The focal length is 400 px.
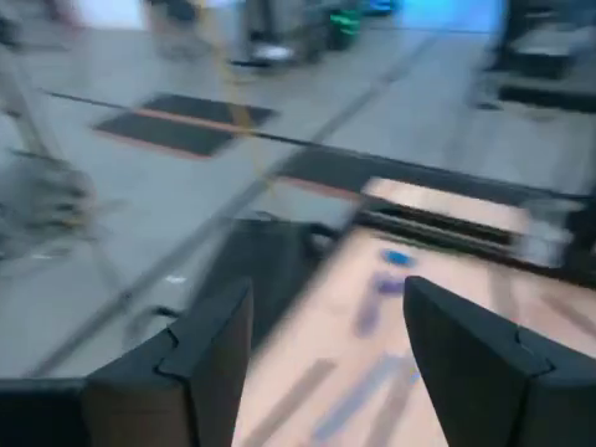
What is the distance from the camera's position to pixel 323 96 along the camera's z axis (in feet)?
12.23

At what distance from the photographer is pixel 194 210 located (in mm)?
2394

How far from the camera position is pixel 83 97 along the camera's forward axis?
13.592 ft

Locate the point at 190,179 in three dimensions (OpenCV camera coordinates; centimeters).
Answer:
(-72.4, -29.7, 270.3)

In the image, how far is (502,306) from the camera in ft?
1.98

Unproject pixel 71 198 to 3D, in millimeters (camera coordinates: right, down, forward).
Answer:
(-1465, -164, 2568)

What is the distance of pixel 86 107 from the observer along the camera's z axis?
394.6cm

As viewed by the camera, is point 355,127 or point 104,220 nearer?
point 104,220

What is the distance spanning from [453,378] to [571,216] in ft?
2.15

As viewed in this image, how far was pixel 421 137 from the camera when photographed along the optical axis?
2.91m

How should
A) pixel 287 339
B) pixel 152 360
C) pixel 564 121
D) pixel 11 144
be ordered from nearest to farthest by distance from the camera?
pixel 152 360 → pixel 287 339 → pixel 564 121 → pixel 11 144

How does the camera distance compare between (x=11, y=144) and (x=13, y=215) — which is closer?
(x=13, y=215)

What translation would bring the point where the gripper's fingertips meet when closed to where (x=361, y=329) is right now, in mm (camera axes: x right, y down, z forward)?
(85, 136, 480)

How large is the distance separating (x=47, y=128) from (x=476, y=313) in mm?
4292

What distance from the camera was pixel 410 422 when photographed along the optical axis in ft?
1.56

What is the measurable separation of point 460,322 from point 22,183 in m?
3.28

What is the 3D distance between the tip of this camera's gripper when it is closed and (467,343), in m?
0.04

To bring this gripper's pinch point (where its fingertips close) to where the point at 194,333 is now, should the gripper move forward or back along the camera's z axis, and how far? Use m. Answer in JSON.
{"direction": "back", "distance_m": 0.037}

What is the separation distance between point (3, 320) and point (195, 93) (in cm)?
281.4

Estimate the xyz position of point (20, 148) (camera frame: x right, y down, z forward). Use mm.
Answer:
(-2216, -600, 3161)

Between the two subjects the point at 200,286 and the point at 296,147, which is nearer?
the point at 200,286

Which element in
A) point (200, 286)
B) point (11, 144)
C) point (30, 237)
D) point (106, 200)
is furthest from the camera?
point (11, 144)

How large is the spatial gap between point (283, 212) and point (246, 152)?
86.3 centimetres

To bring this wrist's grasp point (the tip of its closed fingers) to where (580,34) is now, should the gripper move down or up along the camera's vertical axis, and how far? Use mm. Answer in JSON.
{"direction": "up", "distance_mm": 449}

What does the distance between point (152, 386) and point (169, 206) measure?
2528 mm

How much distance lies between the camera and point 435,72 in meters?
3.94

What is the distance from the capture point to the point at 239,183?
2.61 m
